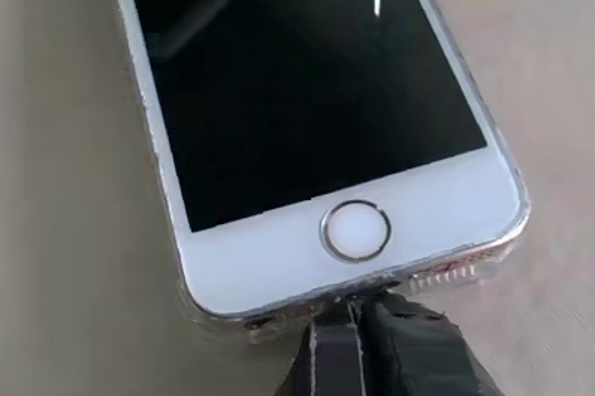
true width of the round home button: 1.1 centimetres
